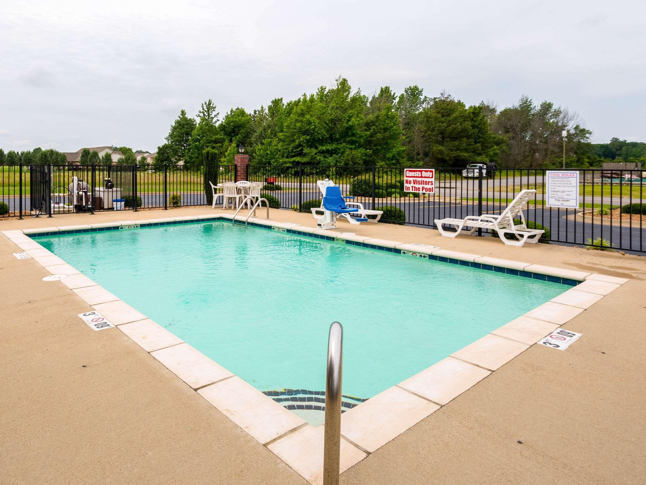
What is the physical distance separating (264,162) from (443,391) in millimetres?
41064

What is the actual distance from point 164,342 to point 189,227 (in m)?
8.46

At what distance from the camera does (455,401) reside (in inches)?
98.6

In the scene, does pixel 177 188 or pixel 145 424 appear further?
pixel 177 188

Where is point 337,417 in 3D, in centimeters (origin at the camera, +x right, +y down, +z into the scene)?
(5, 63, 159)

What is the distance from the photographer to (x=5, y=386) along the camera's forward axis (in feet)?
8.29

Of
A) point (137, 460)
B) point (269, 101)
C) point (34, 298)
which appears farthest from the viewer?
point (269, 101)

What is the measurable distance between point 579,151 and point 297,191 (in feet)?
146

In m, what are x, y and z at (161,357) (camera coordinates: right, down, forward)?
(-1.10, 0.78, 2.97)

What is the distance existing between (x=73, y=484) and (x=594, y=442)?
229 centimetres

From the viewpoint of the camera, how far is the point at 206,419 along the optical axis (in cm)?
221

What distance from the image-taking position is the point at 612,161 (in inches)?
2369

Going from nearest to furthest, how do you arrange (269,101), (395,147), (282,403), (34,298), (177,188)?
(282,403) → (34,298) → (177,188) → (395,147) → (269,101)

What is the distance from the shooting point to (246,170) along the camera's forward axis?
53.2 feet

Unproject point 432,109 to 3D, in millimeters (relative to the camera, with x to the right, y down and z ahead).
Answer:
(12797, -15519, 51917)

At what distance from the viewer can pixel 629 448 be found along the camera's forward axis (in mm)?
2069

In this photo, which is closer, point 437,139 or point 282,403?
point 282,403

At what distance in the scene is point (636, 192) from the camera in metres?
27.9

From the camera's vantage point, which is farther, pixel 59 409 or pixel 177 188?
pixel 177 188

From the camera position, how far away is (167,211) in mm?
13339

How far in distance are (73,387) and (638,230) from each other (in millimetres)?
13332

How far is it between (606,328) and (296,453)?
3.08m

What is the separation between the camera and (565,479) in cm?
183
